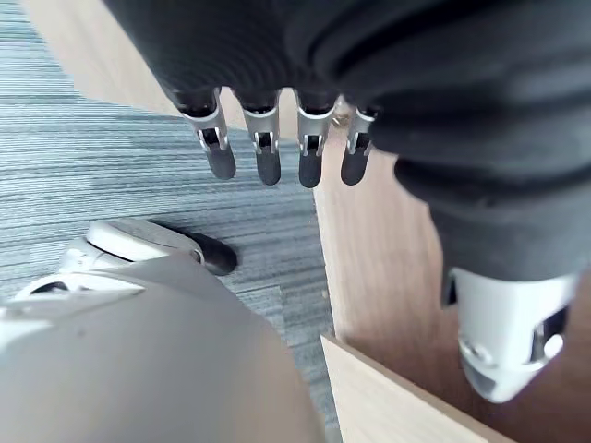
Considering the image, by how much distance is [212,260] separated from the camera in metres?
0.54

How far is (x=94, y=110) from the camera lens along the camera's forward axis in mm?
511

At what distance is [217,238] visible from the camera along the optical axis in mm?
564

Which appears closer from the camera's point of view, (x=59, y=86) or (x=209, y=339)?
(x=209, y=339)

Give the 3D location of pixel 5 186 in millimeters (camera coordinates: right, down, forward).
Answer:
(-494, -71, 457)

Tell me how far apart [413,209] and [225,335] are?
1.933 feet

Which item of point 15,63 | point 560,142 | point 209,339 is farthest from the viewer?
point 15,63

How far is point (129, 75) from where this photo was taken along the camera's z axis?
0.39 meters

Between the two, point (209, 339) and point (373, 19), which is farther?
point (209, 339)

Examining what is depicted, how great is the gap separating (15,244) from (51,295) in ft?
1.44

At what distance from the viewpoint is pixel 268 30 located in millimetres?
52

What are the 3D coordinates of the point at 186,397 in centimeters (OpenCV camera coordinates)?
(-4.4, 6.4, 10.6)

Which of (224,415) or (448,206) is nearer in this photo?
(448,206)

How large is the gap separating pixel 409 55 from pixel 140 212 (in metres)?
0.58

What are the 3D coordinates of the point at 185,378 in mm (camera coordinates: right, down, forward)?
(-48, 60, 113)

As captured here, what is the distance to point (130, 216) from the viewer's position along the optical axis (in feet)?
1.69

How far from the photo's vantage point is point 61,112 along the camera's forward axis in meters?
0.49

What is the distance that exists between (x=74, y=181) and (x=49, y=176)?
0.120ft

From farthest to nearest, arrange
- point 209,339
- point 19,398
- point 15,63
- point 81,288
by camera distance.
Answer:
point 15,63 > point 81,288 > point 209,339 > point 19,398

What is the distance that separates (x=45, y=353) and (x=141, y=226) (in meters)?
0.44

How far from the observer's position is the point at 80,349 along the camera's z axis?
4.48 inches

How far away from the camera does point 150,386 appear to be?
0.10m
